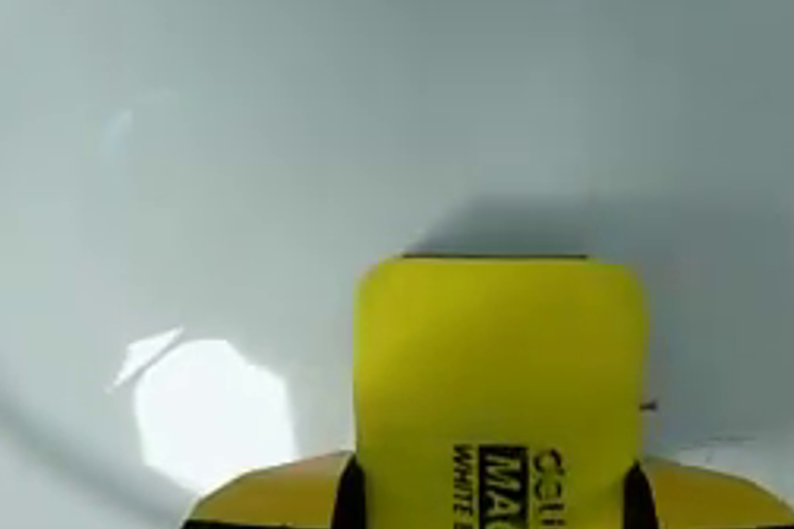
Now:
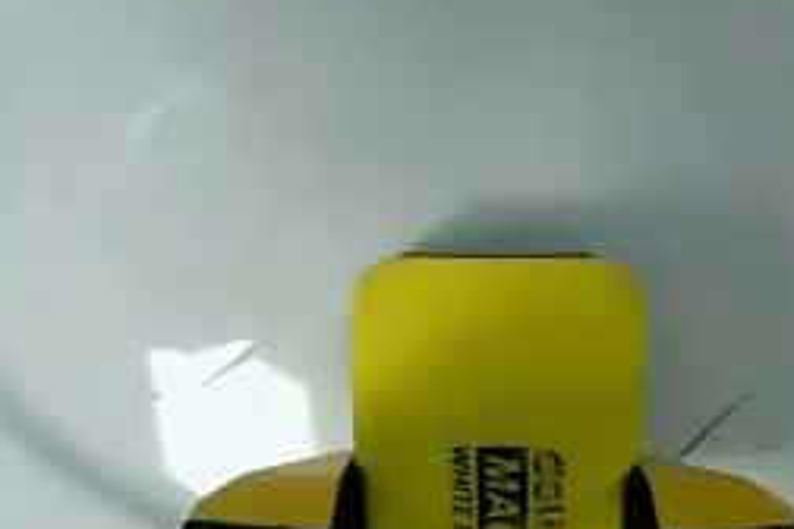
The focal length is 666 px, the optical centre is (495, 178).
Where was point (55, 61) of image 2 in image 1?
[39, 61]
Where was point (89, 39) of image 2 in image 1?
[72, 40]
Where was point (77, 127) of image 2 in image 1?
[60, 127]
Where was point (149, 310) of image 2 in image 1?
[130, 308]
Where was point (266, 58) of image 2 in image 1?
[243, 61]
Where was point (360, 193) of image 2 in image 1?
[334, 196]
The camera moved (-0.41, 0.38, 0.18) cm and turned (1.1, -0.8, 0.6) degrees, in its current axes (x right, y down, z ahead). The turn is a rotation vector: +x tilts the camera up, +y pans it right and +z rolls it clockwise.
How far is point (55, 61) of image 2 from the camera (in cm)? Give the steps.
In image 1: (39, 61)
Lens distortion: too large to triangulate
Estimated depth ≈ 14.2 cm
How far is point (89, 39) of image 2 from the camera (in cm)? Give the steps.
In image 1: (72, 40)
Lens distortion: too large to triangulate
Estimated depth ≈ 14.2 cm
